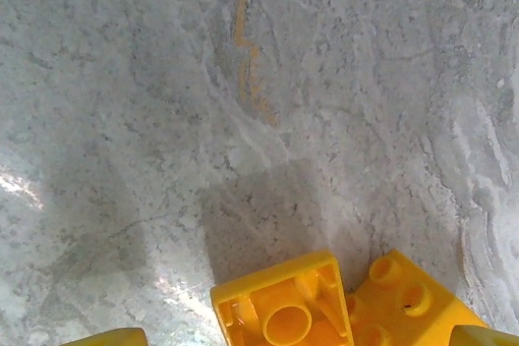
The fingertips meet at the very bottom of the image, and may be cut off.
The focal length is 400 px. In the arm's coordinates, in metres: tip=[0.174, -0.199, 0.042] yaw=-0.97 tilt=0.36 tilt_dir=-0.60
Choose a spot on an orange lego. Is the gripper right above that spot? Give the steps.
Orange lego: at (281, 313)
Where the gripper would land: (280, 319)
Offset right in the picture ≈ 0.001 m
Offset up in the picture ≈ 0.000 m
Picture right, in the arm's axes = (cos(yaw), sin(yaw)) = (cos(-0.97), sin(-0.97)) = (0.565, -0.825)
Picture up, in the arm's axes = (-sin(yaw), cos(yaw)) = (0.825, 0.565)
Move = offset right · picture right + offset up · picture up = 0.001 · (0.565, -0.825) + 0.000 · (0.825, 0.565) = (0.001, -0.001) m
Target = tip + move = (0.174, -0.199) + (0.001, -0.001) = (0.175, -0.200) m
Distance to move = √(0.001² + (-0.001)²) = 0.001 m
Lined up (within 0.02 m)? 0.001 < 0.02, so yes
